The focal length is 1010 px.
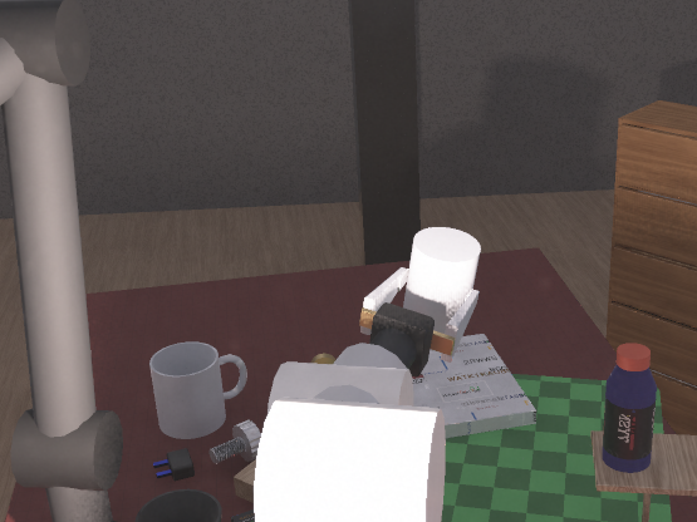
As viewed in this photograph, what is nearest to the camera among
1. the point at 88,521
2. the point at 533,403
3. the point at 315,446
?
the point at 315,446

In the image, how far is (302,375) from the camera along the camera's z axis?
2.769 feet

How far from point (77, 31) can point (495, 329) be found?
81.7cm

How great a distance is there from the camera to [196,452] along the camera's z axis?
4.142 feet

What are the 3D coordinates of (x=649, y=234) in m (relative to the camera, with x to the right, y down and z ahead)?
(0.637, -0.057, 2.134)

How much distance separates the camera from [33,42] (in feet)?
2.851

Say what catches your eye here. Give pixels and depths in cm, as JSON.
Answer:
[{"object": "mug", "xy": [441, 272], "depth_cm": 102.2}, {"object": "plug", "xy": [176, 464], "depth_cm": 120.7}, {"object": "bolt", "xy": [240, 443], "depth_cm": 122.4}, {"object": "bottle", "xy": [629, 410], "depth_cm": 93.3}]

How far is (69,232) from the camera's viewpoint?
36.81 inches

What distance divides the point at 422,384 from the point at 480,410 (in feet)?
0.317

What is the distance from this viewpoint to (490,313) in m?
1.553

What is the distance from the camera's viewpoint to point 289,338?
4.972 ft

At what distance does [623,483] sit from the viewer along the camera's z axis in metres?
0.947

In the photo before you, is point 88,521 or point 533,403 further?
point 533,403

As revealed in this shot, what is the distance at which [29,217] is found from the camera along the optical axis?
3.011ft

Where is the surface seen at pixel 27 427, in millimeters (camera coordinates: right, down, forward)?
(-313, 162, 979)

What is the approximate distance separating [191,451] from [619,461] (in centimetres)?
55.0

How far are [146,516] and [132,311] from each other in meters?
0.626
